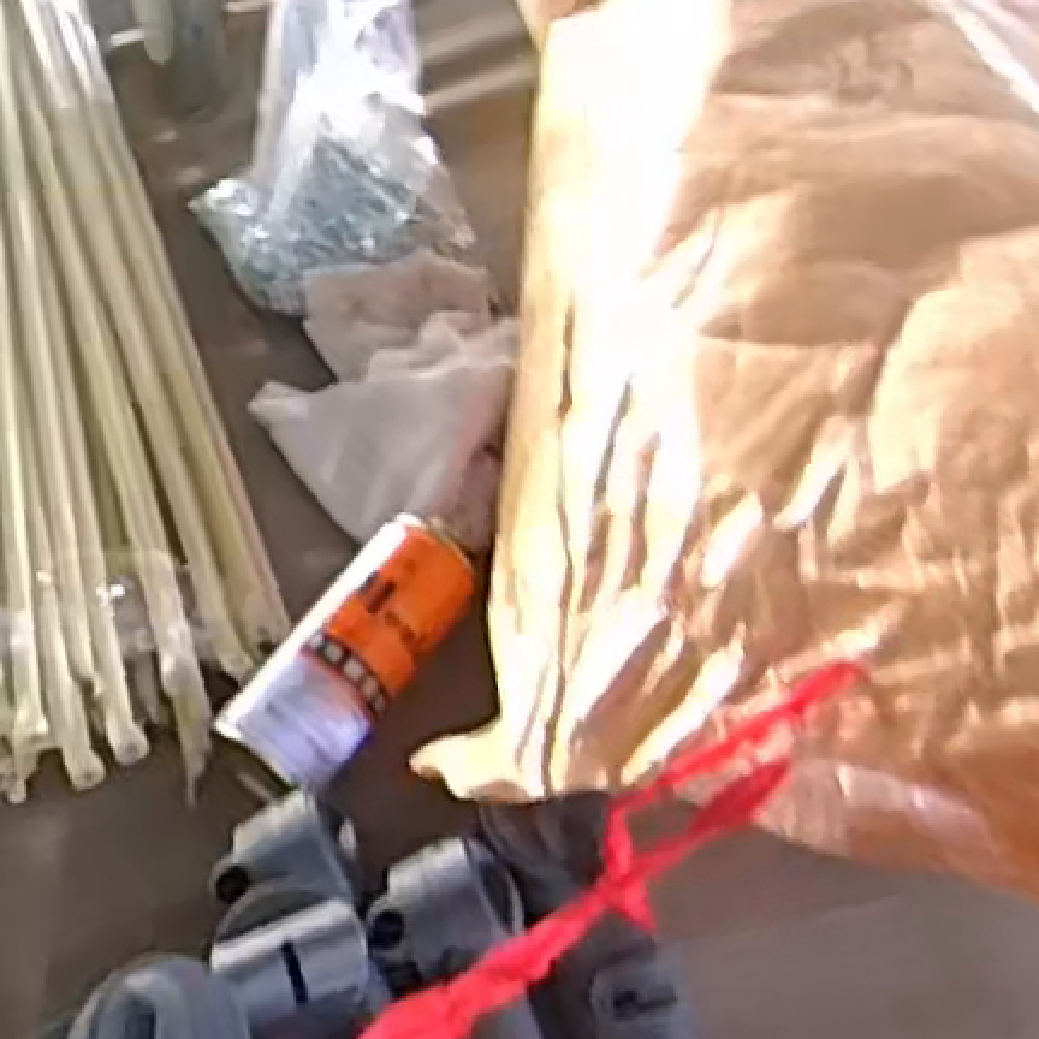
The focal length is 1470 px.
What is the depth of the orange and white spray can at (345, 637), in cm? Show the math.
Edge pixels: (455, 540), (260, 765)
True span ~ 16.1 cm
Apparent span = sqrt((455 - 260)**2 + (765 - 540)**2) = 298 px
Depth = focal length * true span / apparent span = 1470 * 16.1 / 298 = 79.4 cm
